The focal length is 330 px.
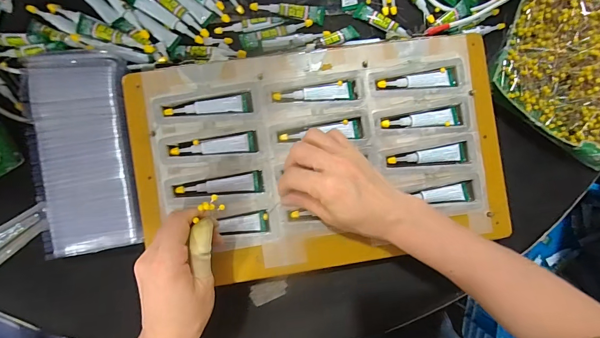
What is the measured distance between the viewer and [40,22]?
0.35 m

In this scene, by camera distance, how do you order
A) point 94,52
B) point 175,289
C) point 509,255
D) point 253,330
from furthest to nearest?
1. point 253,330
2. point 94,52
3. point 509,255
4. point 175,289

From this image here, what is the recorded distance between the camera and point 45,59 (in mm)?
342

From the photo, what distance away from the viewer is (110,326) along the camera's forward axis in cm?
36.2

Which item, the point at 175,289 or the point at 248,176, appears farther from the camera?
the point at 248,176

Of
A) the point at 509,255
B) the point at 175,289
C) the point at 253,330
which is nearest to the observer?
the point at 175,289

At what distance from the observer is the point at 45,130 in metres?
0.34

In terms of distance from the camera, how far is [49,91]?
33.6 cm

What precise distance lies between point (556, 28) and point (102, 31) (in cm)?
51.0

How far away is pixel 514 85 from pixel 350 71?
20.8cm

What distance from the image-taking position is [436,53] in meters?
0.36

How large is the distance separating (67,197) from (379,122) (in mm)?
337

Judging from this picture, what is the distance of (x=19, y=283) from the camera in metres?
0.36

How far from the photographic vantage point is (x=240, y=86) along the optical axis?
1.124 feet

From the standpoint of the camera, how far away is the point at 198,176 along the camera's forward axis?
1.103 feet

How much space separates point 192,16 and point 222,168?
6.86 inches

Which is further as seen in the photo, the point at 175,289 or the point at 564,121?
the point at 564,121

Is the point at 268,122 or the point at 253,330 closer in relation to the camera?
the point at 268,122

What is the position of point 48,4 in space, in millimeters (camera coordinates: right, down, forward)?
(-270, -176, 356)

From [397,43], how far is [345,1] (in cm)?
8.5

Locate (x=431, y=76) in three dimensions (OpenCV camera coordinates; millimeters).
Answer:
(142, -100, 358)

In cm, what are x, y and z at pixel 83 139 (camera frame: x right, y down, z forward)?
(-22.6, -3.1, 34.6)

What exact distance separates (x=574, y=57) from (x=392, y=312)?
0.37 m
